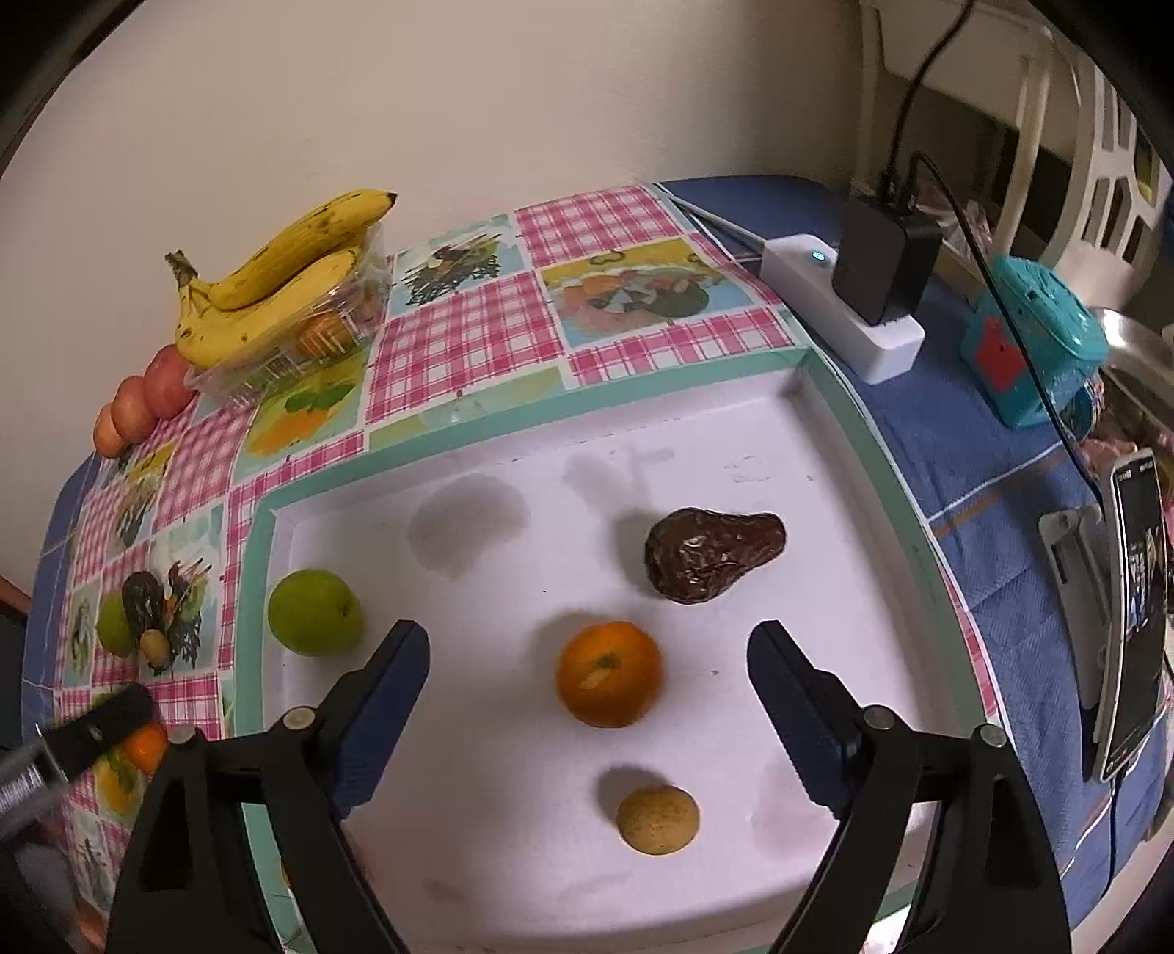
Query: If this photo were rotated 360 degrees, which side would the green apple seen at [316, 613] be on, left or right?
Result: Left.
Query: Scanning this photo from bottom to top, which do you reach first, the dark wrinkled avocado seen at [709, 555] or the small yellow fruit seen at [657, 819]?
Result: The small yellow fruit.
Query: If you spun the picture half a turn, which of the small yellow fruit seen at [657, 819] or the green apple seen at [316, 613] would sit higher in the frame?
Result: The small yellow fruit.
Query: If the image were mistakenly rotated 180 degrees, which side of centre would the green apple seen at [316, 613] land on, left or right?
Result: Right.
